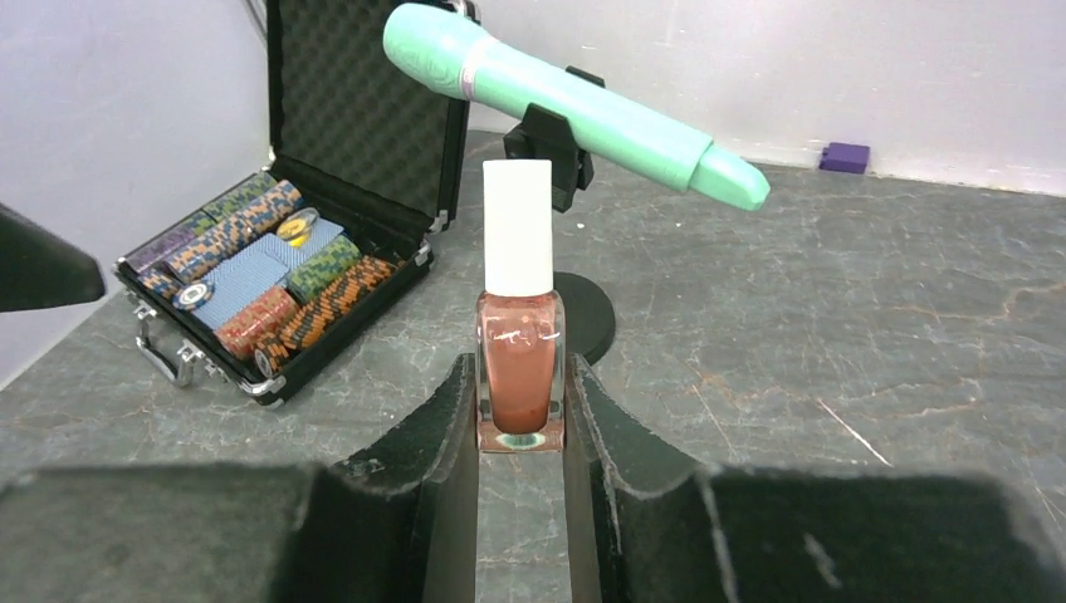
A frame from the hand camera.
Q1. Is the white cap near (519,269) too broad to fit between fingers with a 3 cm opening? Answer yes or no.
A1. no

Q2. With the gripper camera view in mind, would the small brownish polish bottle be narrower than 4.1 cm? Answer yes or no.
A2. yes

